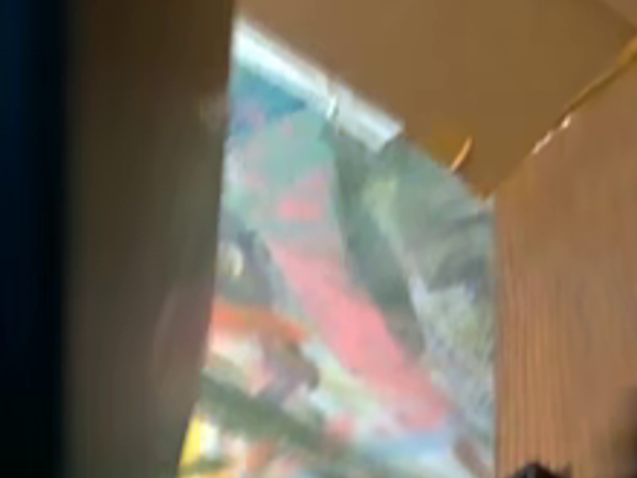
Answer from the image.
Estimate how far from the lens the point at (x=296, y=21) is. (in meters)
About 0.831m from the camera.

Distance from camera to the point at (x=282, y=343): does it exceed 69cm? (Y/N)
Y

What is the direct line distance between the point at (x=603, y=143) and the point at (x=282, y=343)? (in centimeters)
About 47.6cm, straight-line.

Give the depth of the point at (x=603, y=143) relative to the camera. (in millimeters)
765mm or so.

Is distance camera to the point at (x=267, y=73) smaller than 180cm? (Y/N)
Y

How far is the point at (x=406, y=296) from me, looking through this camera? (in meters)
Looks like 1.031m.

